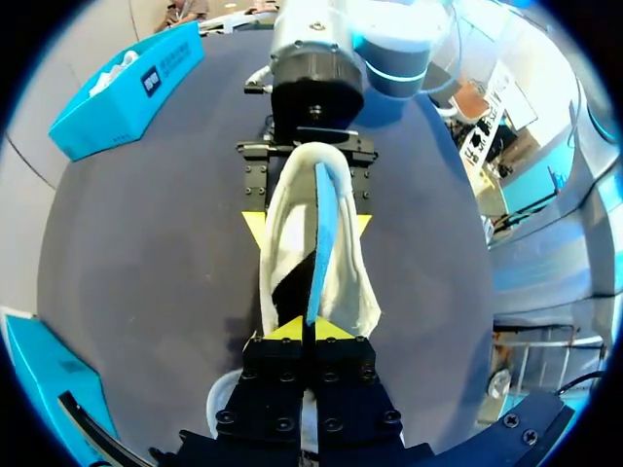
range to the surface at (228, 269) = 0.211 meters
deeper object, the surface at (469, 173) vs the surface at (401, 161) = the surface at (469, 173)
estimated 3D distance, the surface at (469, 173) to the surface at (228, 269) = 1.990 meters
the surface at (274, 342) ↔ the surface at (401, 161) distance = 0.313 meters
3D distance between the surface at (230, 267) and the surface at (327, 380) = 0.178 meters
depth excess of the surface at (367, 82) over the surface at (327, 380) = 0.299 meters
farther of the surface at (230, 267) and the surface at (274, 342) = the surface at (230, 267)
